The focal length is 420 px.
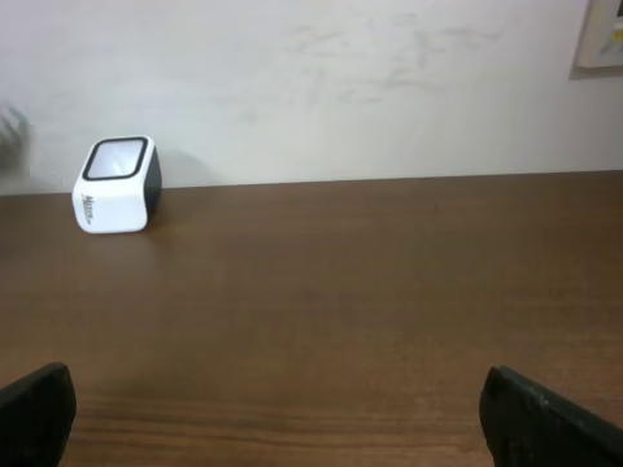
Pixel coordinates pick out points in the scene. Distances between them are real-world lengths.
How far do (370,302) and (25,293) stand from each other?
34.7cm

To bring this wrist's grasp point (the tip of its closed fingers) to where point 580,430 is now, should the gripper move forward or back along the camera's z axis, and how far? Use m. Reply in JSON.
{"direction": "back", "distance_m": 0.025}

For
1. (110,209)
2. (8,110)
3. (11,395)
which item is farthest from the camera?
(8,110)

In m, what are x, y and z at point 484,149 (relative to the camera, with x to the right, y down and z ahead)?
(0.239, -0.117, 0.606)

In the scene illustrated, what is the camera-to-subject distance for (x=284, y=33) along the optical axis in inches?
20.72

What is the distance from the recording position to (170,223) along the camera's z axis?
530 mm

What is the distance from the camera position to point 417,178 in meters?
0.621

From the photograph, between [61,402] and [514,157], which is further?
[514,157]

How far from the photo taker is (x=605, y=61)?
21.02 inches

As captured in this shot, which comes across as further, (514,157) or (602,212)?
(514,157)

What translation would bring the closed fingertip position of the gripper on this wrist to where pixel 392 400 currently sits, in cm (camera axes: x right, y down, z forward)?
(6.3, 7.9, 19.7)

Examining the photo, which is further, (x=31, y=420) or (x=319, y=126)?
(x=319, y=126)

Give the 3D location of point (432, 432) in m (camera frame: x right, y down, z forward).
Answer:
(0.076, 0.125, 0.271)

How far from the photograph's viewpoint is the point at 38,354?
33.3 cm

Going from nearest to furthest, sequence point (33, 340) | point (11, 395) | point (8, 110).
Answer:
point (11, 395) < point (33, 340) < point (8, 110)

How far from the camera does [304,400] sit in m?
0.293

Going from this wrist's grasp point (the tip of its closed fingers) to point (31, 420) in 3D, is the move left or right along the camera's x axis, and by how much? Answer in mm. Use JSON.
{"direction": "left", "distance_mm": 44}

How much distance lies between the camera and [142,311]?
1.240 feet

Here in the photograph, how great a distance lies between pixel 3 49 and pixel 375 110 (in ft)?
1.676

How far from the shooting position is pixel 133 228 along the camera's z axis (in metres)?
0.506

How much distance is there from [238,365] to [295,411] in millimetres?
61

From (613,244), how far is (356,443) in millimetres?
356

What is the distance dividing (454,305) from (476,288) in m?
0.035

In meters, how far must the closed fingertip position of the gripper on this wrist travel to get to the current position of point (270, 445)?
0.197

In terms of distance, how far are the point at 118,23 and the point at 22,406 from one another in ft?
1.874

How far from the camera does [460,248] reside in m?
0.457

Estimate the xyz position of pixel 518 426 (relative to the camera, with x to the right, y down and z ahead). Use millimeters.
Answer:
(40, 37, 84)
